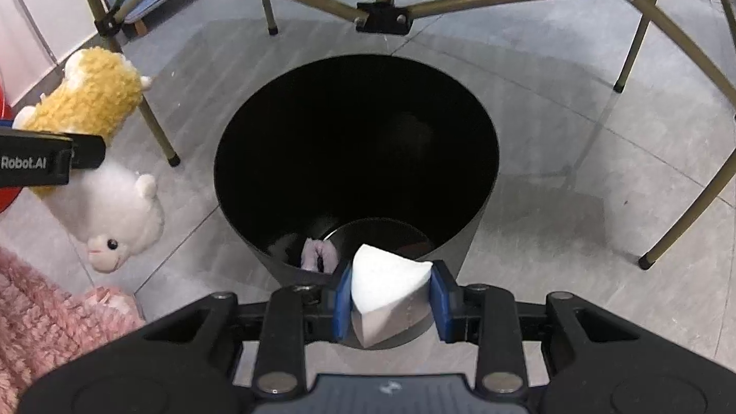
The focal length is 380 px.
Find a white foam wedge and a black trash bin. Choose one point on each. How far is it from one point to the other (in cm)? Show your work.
White foam wedge: at (385, 293), depth ≈ 13.0 cm
Black trash bin: at (357, 163), depth ≈ 45.4 cm
Gap across the image ≈ 7.1 cm
Depth gap = 45.4 - 13.0 = 32.4 cm
Straight-line distance = √(gap across the image² + depth gap²) = √(7.1² + 32.4²) = 33.2 cm
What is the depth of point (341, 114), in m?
0.391
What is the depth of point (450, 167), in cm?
38.6
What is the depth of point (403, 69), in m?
0.348
